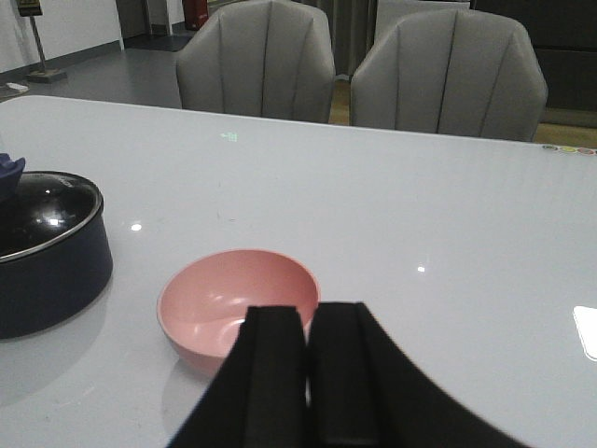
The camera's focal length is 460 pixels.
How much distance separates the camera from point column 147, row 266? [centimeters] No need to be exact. Point column 147, row 266 sits about 51 cm away.
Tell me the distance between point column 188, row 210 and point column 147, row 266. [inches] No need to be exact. The distance is about 5 in.
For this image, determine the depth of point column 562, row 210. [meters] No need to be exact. Somewhere near 0.63 m.
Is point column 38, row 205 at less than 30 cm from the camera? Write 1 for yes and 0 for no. 0
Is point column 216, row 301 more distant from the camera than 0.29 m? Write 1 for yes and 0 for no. 1
